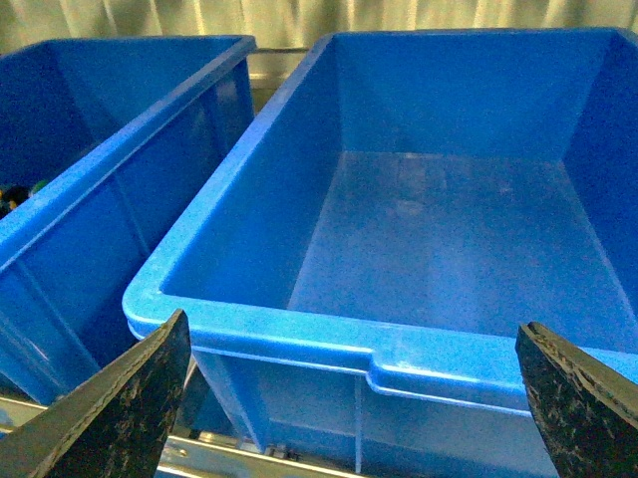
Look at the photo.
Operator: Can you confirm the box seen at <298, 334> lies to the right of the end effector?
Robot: no
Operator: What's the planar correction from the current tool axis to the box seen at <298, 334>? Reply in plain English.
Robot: Aligning the claw with the box seen at <298, 334> in the gripper frame takes 1.5 centimeters to the left and 3.8 centimeters down.
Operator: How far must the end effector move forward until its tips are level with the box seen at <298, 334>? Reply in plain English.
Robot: Along where the gripper points, the separation between its tips and the box seen at <298, 334> is 4.0 centimeters.
